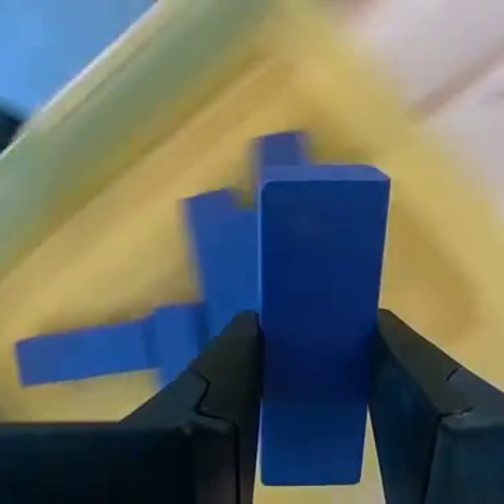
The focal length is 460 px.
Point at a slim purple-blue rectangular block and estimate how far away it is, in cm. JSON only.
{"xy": [322, 202], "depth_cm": 8.4}
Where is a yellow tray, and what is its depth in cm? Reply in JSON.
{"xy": [48, 251], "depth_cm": 25.0}
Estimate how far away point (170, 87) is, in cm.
22.7
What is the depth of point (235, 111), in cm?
22.9
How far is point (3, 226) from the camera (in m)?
0.24
